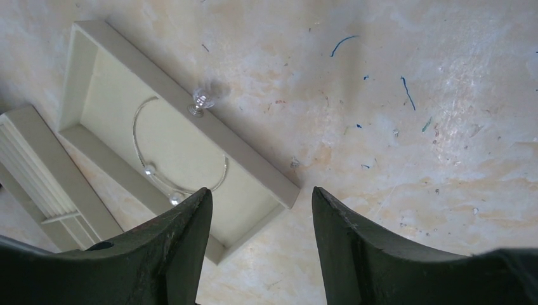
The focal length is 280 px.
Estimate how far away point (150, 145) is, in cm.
28.4
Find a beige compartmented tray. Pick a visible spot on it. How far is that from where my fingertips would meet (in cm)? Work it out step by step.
Where the fingertips would meet: pixel (261, 192), depth: about 14.9 cm
Beige compartmented tray: pixel (115, 79), depth: about 26.0 cm
Forward = object depth - fingertip depth = 26.0 - 14.9 = 11.1 cm
Right of the fingertips: about -14.3 cm
Down from the fingertips: about -9.2 cm
Distance = sqrt(forward^2 + right^2 + down^2) = sqrt(11.1^2 + (-14.3)^2 + (-9.2)^2) = 20.3 cm
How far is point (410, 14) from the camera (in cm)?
16.0
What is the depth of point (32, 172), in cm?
36.6
